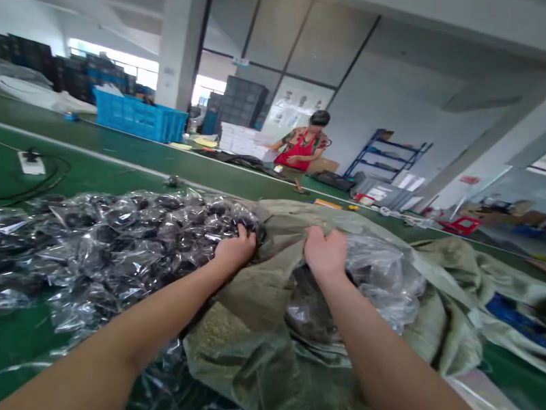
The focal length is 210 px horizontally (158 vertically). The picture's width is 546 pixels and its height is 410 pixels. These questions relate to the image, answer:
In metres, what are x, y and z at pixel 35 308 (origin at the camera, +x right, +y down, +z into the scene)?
(-0.384, 0.220, 0.281)

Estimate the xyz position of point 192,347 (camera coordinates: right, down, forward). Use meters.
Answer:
(-0.115, 0.271, 0.264)

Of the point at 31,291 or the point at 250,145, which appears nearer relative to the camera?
the point at 31,291

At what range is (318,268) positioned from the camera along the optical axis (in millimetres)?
301

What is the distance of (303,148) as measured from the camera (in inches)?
89.32

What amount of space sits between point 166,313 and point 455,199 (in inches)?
267.45

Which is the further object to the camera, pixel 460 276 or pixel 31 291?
pixel 460 276

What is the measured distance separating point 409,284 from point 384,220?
1180mm

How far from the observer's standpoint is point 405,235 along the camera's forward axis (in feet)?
5.010

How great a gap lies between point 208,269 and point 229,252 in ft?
0.219

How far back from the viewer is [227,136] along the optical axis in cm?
211.7

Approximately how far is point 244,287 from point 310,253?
138 mm

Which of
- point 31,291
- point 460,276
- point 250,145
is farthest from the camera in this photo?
point 250,145

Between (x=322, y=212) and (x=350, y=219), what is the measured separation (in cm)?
8.4

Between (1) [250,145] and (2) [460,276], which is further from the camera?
(1) [250,145]

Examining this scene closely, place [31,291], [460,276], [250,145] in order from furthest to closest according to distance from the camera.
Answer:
[250,145] > [460,276] > [31,291]

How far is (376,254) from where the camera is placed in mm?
521

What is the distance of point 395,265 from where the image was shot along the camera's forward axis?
0.524 meters

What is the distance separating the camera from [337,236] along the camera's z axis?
329 mm

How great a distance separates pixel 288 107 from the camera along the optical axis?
14.651 feet

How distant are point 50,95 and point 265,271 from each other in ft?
7.653

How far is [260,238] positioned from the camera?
0.538 meters

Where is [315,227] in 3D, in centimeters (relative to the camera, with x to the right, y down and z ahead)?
(6.6, 4.9, 33.7)
